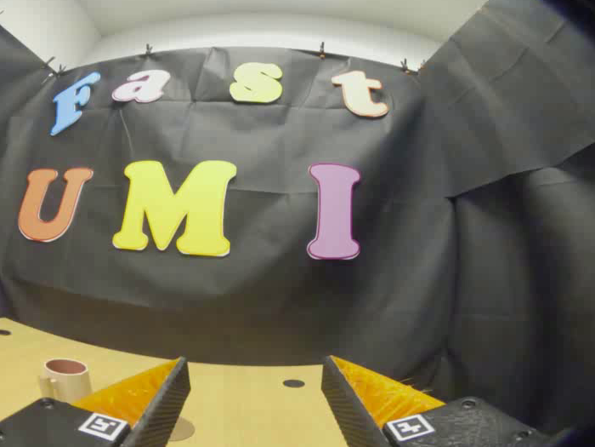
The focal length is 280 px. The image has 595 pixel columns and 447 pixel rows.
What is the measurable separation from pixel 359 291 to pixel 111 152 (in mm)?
963

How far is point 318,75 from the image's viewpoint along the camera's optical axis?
1.015m

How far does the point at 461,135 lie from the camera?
80.0 centimetres

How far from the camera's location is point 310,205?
0.766 meters

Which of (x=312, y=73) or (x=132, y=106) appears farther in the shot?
(x=312, y=73)

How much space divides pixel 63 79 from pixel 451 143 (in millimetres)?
1911

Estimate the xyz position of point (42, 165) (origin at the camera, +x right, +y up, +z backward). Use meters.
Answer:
(-1.003, 0.298, -0.713)

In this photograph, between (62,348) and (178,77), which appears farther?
(178,77)

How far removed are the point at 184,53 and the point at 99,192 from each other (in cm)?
83.9

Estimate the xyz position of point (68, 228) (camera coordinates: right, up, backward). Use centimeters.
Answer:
(-74.0, -0.3, -66.0)

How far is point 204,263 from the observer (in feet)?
2.277

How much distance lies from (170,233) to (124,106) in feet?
2.189

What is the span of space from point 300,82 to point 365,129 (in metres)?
0.358

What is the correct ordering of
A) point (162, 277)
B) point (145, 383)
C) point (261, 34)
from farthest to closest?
1. point (261, 34)
2. point (162, 277)
3. point (145, 383)

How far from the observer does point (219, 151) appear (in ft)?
2.691

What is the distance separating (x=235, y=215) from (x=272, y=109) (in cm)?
48.2

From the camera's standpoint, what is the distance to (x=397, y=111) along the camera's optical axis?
947mm

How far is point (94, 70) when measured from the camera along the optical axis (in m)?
0.886

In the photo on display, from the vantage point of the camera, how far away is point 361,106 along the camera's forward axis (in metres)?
0.946

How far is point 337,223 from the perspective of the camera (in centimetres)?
75.2

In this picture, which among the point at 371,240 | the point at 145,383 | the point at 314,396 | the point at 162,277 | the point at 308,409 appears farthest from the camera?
the point at 371,240

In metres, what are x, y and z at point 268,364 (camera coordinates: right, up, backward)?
(-0.069, -0.437, -0.653)

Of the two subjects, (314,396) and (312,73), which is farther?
(312,73)
